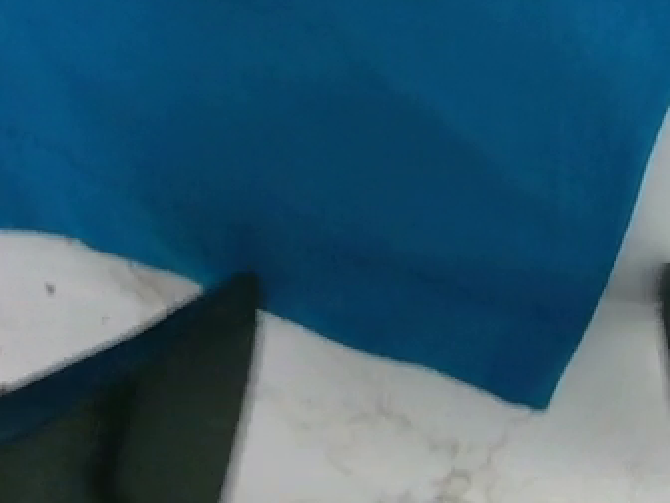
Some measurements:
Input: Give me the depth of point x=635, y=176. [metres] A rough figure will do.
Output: About 0.13 m.
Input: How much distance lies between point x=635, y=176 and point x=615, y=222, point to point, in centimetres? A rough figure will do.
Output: About 1 cm.
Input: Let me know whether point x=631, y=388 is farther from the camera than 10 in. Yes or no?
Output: No.
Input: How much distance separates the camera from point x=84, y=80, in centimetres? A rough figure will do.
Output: About 15 cm.
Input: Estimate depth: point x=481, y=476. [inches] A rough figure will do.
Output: About 7 in.
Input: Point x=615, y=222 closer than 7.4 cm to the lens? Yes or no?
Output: No.
